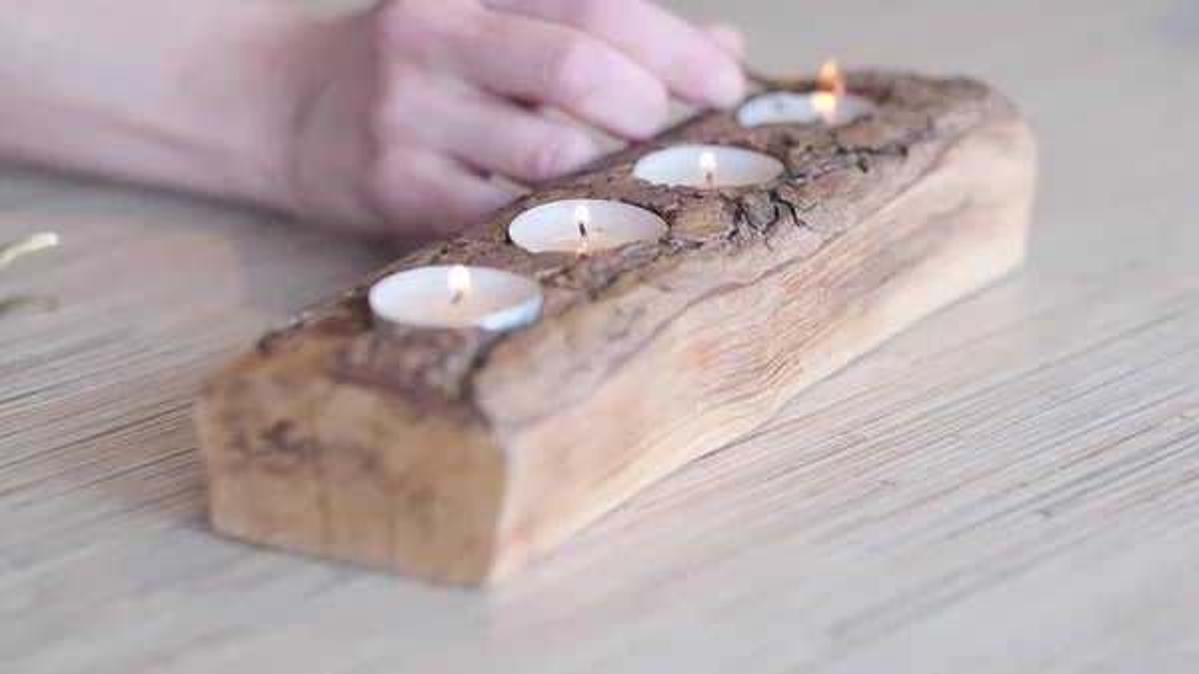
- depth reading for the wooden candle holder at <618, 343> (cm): 55
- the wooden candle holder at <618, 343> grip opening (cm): 7
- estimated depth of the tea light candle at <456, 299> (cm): 56
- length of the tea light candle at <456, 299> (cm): 4
